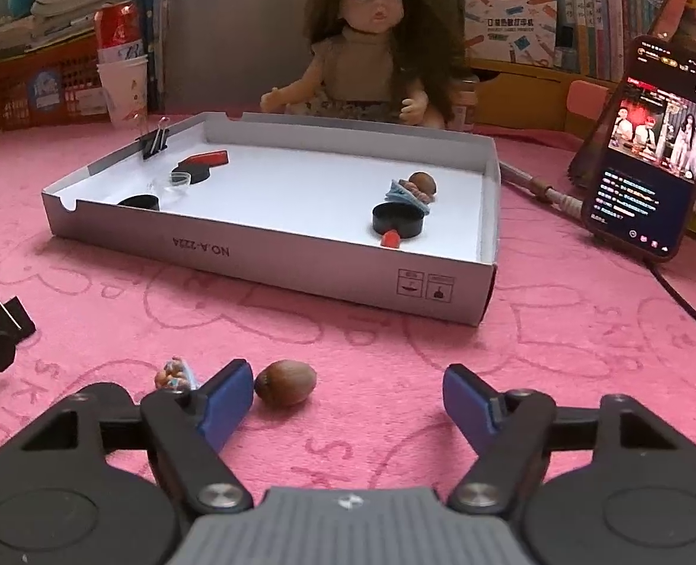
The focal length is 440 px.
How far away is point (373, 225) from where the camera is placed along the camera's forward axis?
28.8 centimetres

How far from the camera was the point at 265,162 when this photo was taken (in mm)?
392

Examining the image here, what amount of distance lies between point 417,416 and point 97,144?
518 millimetres

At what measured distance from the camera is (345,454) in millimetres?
153

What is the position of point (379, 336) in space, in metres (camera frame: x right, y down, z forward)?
(0.015, 0.025, 0.206)

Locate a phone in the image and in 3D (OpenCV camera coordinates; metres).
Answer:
(648, 152), at (0.217, -0.091, 0.255)

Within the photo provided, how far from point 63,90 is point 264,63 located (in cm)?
37.5

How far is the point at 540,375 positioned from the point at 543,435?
11.8 centimetres

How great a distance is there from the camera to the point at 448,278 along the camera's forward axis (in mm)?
199

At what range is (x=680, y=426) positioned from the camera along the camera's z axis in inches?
5.95

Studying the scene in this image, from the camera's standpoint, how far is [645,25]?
41.2 cm

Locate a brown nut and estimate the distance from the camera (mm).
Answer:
(286, 384), 165 mm

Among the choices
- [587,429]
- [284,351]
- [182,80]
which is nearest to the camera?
[587,429]

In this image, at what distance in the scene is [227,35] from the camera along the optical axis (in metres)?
0.527

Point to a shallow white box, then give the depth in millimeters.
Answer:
(298,256), 217 millimeters

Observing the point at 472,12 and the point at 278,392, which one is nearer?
the point at 278,392

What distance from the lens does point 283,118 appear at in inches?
16.51

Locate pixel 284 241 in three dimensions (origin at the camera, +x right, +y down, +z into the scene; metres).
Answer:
(-0.031, -0.020, 0.214)

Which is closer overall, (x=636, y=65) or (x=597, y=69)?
(x=636, y=65)

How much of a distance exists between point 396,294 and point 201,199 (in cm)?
18.9

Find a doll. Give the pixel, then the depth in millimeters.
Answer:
[375,51], 431 millimeters
